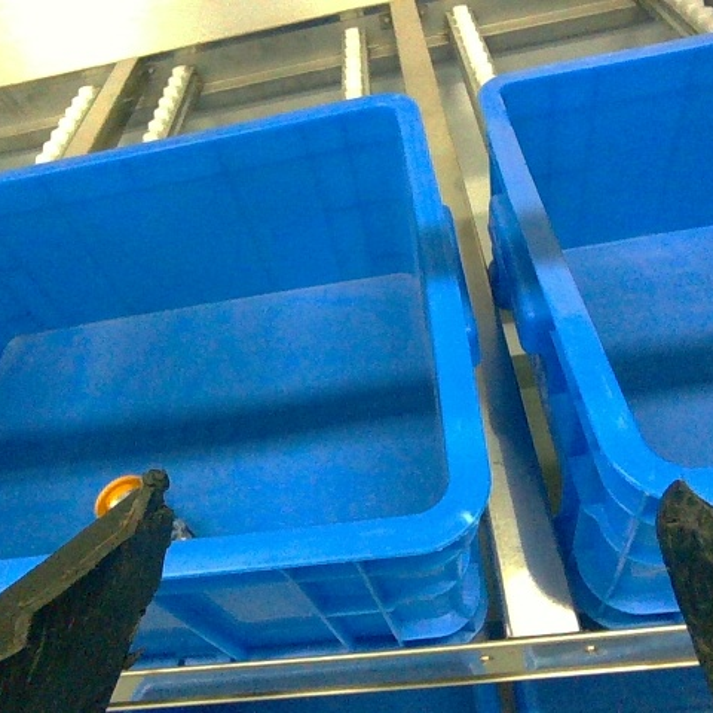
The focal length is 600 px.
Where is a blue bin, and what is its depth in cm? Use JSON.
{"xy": [320, 557], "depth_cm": 20.9}
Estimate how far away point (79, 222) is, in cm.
46.8
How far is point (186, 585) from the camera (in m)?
0.229
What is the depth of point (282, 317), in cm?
52.1
